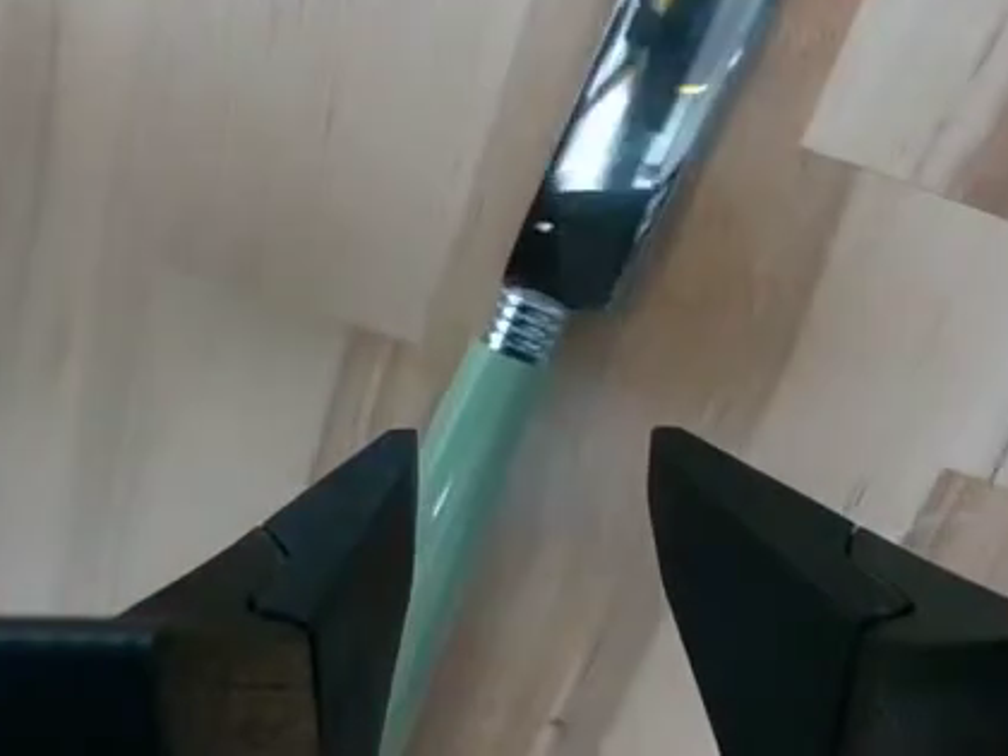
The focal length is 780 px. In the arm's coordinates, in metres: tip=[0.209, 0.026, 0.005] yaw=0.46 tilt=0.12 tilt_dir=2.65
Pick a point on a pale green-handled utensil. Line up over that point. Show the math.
Pale green-handled utensil: pixel (601, 159)
Where the gripper would land: (543, 416)
Offset right in the image ≈ 0.007 m
Offset up in the image ≈ 0.042 m
Image right, in the arm's axes = (cos(yaw), sin(yaw)) = (cos(0.46), sin(0.46)) = (0.896, 0.444)
Image up, in the arm's axes = (-sin(yaw), cos(yaw)) = (-0.444, 0.896)
Move = offset right × image right + offset up × image up = 0.007 × (0.896, 0.444) + 0.042 × (-0.444, 0.896) = (-0.012, 0.041) m
Goal = tip + move = (0.209, 0.026) + (-0.012, 0.041) = (0.197, 0.067) m
Distance to move = √((-0.012)² + 0.041²) = 0.043 m
Already lined up (within 0.02 m)? 0.043 ≥ 0.02, so no
